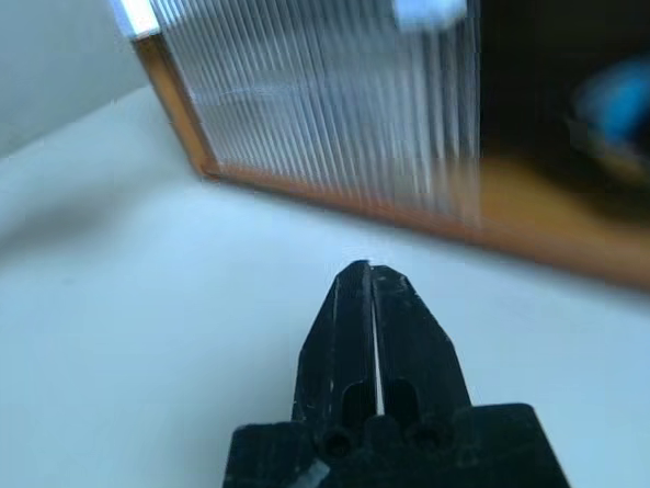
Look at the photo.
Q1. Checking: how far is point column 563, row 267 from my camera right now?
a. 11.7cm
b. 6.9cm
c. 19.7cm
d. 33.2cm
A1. c.

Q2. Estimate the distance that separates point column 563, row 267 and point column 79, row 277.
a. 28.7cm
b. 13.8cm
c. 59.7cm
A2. a.

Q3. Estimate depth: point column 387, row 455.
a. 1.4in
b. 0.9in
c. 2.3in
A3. c.

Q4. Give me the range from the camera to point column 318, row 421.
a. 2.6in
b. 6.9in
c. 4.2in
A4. a.

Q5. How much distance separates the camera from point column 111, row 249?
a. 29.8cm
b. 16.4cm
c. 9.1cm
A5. a.

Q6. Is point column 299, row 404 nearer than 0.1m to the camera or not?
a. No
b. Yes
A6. b.

